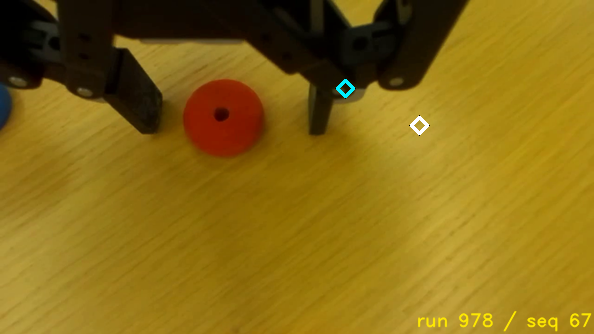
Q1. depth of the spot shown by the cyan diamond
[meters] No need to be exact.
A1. 0.12

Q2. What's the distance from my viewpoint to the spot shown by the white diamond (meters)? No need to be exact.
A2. 0.16

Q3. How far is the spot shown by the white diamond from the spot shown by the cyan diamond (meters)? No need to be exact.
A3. 0.06

